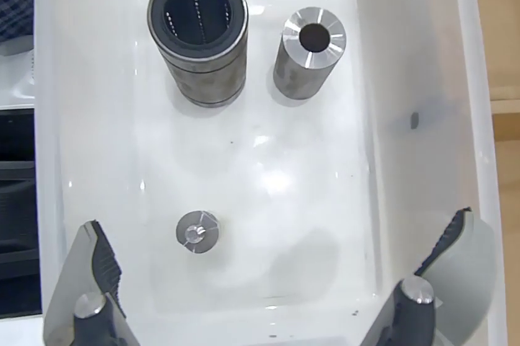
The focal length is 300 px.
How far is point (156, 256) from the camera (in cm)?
21.6
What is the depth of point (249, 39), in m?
0.22
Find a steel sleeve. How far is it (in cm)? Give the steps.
Pixel: (309, 50)
Opposite edges: (278, 47), (338, 60)
Size in pixels = √((338 - 278)² + (60 - 47)²) = 61 px
True size ≈ 3.6 cm
Distance from the camera = focal length × true size / size in pixels = 300 × 3.6 / 61 = 17.7 cm
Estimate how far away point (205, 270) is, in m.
0.22
